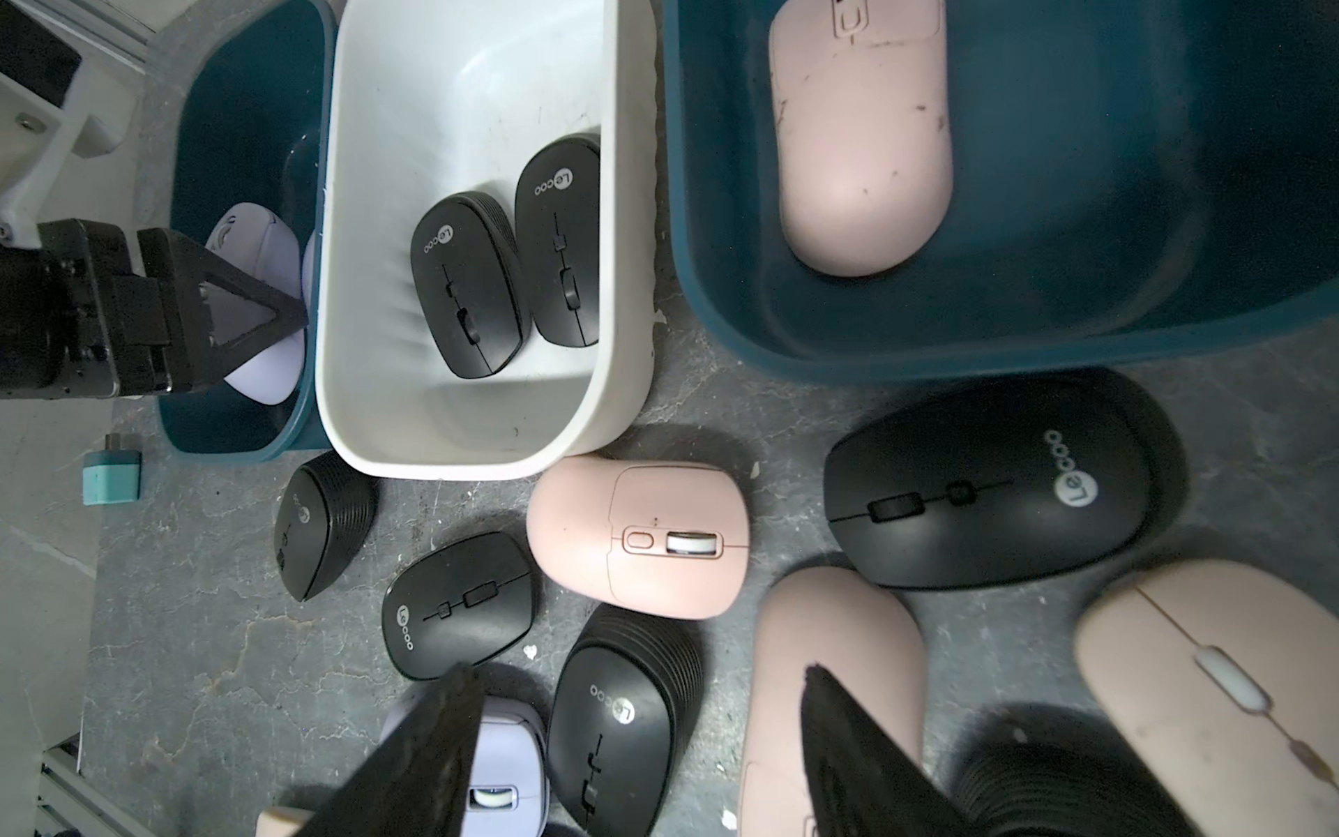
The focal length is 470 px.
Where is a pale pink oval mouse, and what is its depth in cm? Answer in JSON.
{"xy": [634, 530], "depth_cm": 18.3}
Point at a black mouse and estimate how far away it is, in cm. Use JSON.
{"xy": [630, 681], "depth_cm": 18.5}
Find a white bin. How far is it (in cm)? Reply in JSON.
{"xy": [467, 82], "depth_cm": 27.7}
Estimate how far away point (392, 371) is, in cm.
25.2
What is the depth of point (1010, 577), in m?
0.143
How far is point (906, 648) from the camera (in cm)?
16.0
